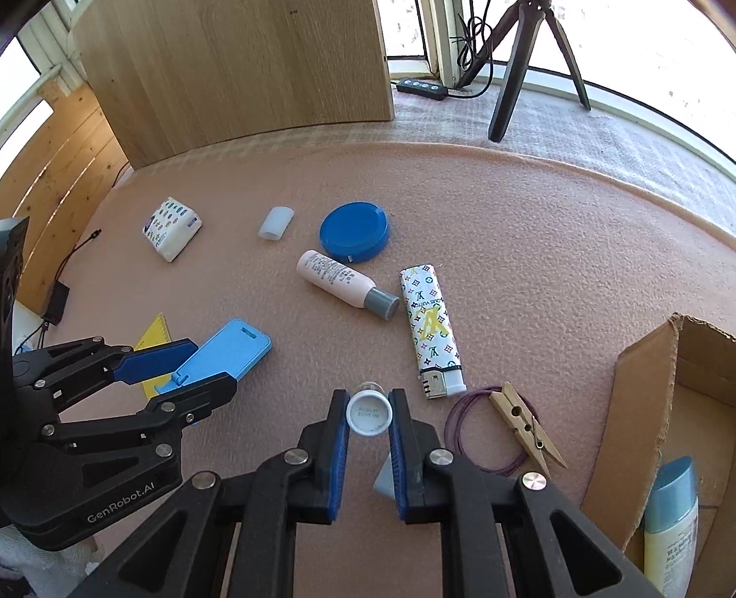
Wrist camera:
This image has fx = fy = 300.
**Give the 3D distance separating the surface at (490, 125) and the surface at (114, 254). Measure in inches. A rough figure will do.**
approximately 20 in

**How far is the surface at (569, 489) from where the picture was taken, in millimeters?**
approximately 116 mm

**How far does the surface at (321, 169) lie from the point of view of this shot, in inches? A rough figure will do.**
approximately 11 in

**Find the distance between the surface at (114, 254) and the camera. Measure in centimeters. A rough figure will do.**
approximately 32 cm

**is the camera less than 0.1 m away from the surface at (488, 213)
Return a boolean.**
false

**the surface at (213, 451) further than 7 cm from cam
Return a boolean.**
true

